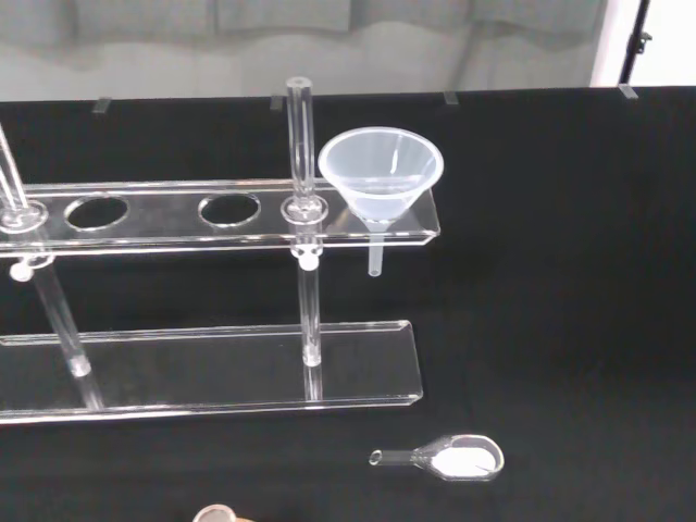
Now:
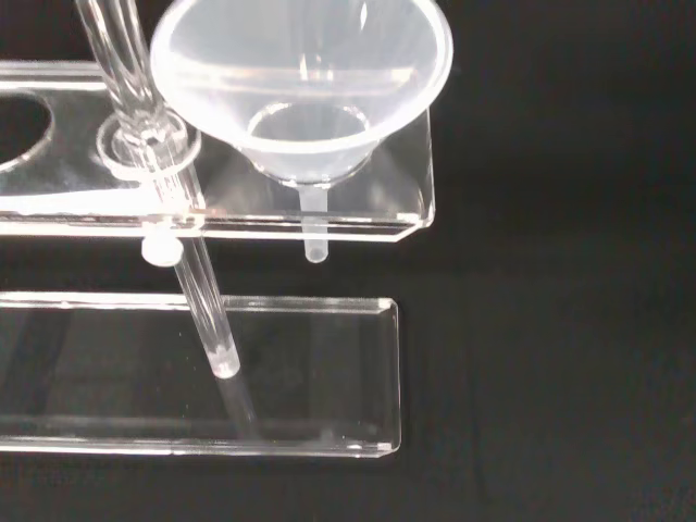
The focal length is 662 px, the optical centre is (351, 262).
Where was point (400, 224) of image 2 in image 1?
[424, 235]
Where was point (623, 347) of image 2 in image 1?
[548, 340]
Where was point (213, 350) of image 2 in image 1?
[310, 343]
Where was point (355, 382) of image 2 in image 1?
[390, 366]
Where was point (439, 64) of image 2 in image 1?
[436, 171]
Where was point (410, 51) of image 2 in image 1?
[421, 165]
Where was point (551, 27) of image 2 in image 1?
[490, 166]
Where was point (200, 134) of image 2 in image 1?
[326, 206]
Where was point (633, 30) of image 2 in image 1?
[542, 166]
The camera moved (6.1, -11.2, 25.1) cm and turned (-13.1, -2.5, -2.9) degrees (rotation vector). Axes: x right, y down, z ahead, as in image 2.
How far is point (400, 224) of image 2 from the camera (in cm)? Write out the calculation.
Same point in image 1: (424, 235)
Lens distortion: small
With the camera's turn undone = (424, 235) rotated by (13.1, 2.5, 2.9) degrees = (462, 83)
Disparity in y = 83 − 224 = -141 px
Pixels from centre = 83 − 262 = -179 px
Depth = (focal length × move down − pixels from centre × move ahead) ÷ disparity = (662 × (-11.2) − (-179) × 25.1) ÷ (-141) = (-7414.4 − (-4492.9)) ÷ (-141) = -2921.5 ÷ (-141) = 20.7 cm
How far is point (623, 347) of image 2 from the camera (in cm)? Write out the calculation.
Same point in image 1: (548, 340)
Lens distortion: small
With the camera's turn undone = (548, 340) rotated by (13.1, 2.5, 2.9) degrees = (579, 199)
Disparity in y = 199 − 347 = -148 px
Pixels from centre = 199 − 262 = -63 px
Depth = (focal length × move down − pixels from centre × move ahead) ÷ disparity = (662 × (-11.2) − (-63) × 25.1) ÷ (-148) = (-7414.4 − (-1581.3)) ÷ (-148) = -5833.1 ÷ (-148) = 39.4 cm
